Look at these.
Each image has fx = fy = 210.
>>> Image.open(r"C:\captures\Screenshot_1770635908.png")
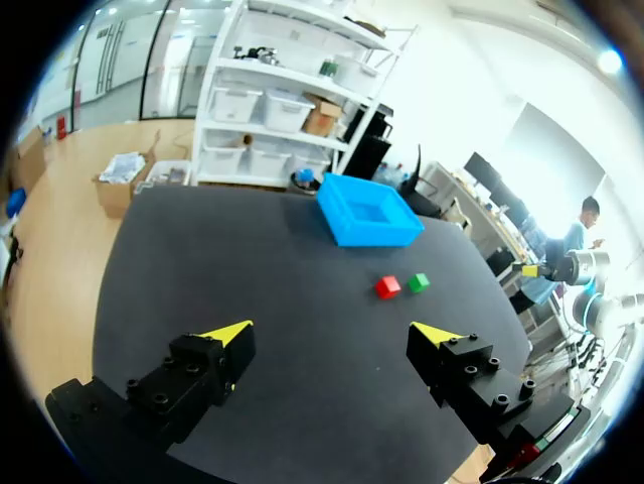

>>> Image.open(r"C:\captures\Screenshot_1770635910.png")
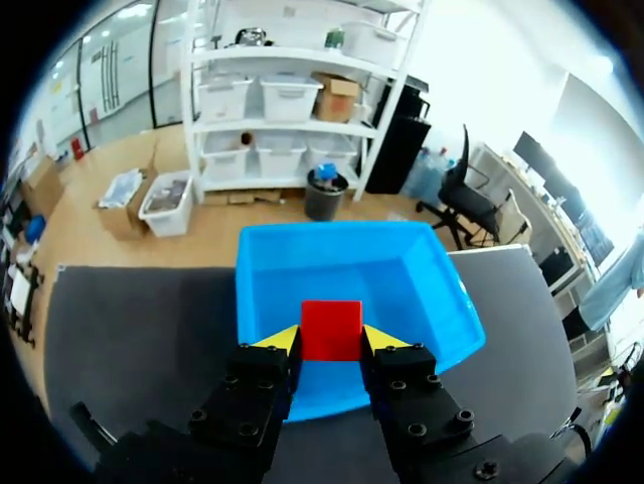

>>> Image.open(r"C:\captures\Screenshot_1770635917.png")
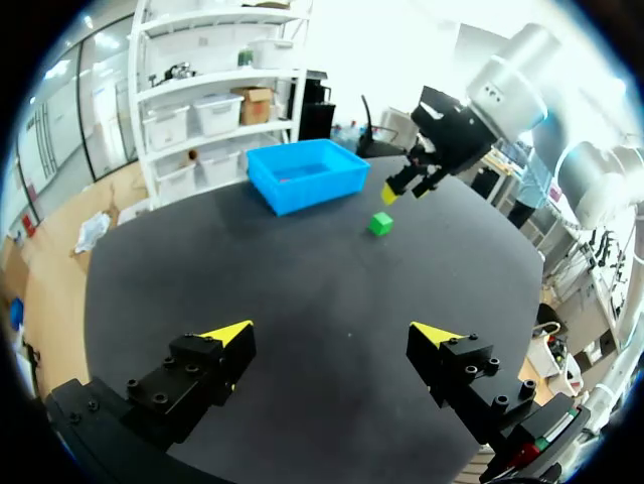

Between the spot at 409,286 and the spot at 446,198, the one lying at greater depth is the spot at 446,198.
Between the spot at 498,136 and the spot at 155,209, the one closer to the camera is the spot at 498,136.
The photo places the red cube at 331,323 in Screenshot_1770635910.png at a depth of 0.109 m.
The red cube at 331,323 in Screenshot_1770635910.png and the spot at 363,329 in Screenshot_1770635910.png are 0.018 m apart.
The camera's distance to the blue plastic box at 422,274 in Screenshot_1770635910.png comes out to 0.267 m.
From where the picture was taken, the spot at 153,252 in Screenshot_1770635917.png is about 0.271 m away.
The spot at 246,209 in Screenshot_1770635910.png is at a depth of 1.293 m.
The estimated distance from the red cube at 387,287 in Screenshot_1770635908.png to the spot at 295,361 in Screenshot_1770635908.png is 0.207 m.
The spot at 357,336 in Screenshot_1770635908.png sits 0.306 m from the camera.
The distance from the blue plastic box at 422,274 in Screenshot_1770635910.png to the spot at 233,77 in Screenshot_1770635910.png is 1.201 m.
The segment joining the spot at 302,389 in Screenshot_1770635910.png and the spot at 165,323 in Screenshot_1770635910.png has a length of 0.168 m.
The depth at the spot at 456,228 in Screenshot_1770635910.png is 1.458 m.
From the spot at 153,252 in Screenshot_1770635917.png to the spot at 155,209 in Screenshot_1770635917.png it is 0.132 m.
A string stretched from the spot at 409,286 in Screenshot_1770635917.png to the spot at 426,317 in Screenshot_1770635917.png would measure 0.058 m.
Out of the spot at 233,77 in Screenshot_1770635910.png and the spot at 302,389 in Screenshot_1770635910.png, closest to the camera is the spot at 302,389 in Screenshot_1770635910.png.
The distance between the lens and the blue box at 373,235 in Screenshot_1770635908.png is 0.440 m.
